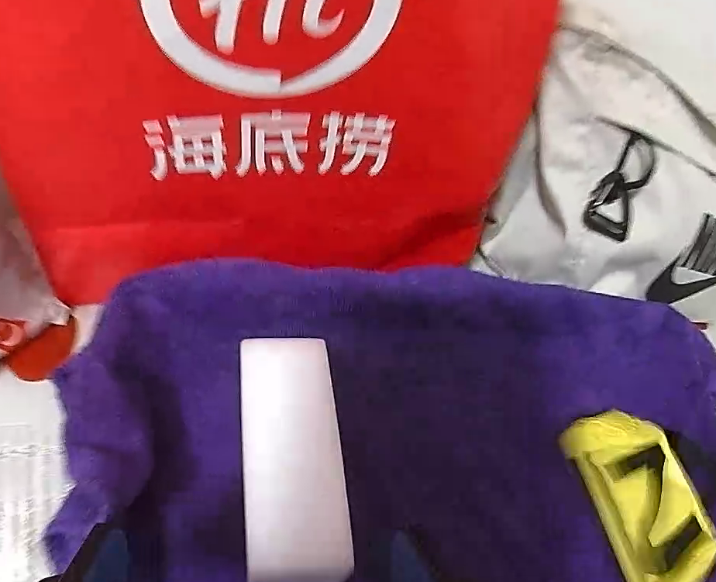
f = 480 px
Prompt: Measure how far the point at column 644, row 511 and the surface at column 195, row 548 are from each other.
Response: Looks like 201 mm.

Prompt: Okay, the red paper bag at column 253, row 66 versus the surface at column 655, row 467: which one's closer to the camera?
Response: The red paper bag at column 253, row 66 is the nearer one.

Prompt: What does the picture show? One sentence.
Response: A white oblong object and a yellow and black item lie on a purple cloth, with a red bag bearing Chinese characters and a white bag with a black Nike-style logo behind.

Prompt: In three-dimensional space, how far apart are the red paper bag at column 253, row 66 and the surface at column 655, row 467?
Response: approx 249 mm

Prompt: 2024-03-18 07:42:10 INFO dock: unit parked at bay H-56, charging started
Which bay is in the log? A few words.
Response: Bay H-56

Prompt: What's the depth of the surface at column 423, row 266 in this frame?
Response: Around 231 mm.

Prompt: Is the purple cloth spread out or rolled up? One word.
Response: Spread

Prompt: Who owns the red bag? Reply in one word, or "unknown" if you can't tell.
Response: Unknown

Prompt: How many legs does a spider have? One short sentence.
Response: A spider has eight legs.

